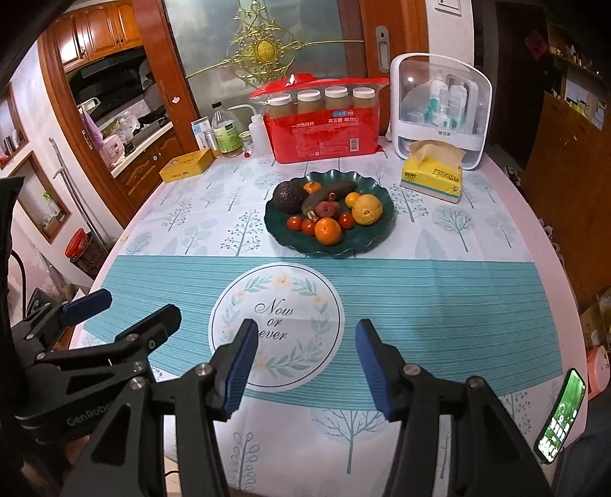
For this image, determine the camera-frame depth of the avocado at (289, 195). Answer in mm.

411 millimetres

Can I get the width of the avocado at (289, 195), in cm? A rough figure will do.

6 centimetres

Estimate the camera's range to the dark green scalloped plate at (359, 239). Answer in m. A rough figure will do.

0.38 metres

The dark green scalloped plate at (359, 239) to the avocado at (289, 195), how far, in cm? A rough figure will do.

15 centimetres

